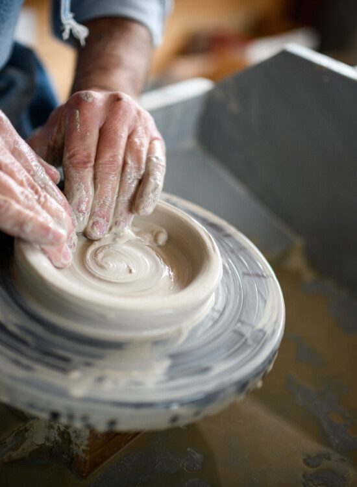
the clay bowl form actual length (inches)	6.9
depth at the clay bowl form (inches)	26.9
